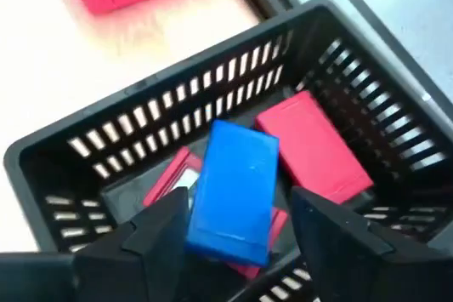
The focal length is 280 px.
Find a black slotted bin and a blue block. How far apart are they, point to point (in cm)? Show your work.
Black slotted bin: at (66, 157), depth ≈ 10.6 cm
Blue block: at (232, 191), depth ≈ 11.0 cm
Difference across the image ≈ 6.5 cm
Depth difference = 11.0 − 10.6 = 0.4 cm
Distance = √(difference across the image² + depth difference²) = √(6.5² + 0.4²) = 6.5 cm
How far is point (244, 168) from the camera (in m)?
0.11
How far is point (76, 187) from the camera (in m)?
0.12
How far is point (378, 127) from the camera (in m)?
0.13
